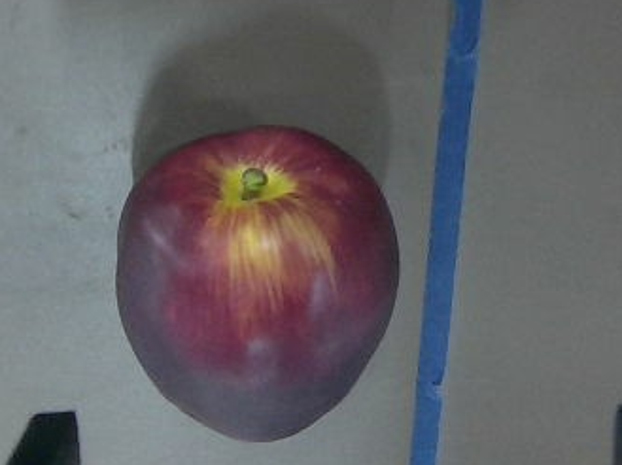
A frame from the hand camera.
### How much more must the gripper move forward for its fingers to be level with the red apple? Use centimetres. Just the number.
6.2

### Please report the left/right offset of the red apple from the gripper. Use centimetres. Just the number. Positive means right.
-1.7

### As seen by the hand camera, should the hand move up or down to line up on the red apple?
up

